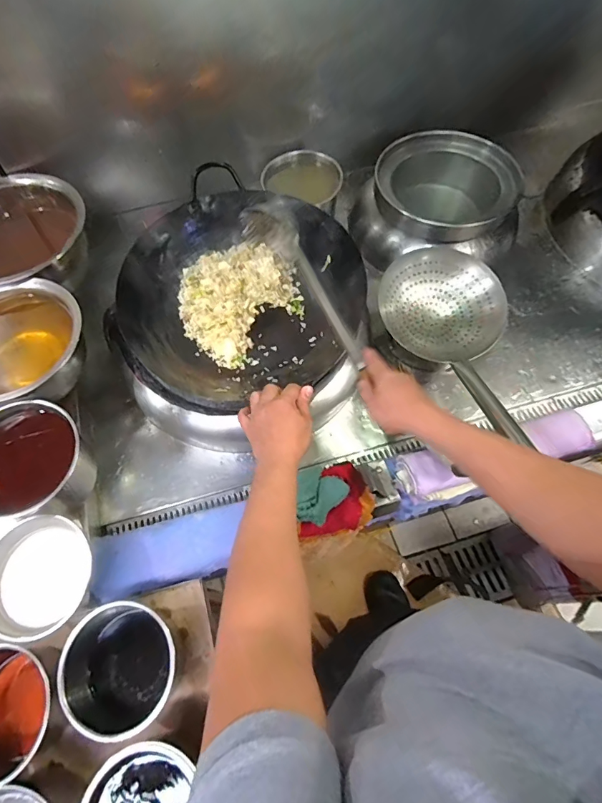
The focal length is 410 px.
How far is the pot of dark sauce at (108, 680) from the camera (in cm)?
59.6
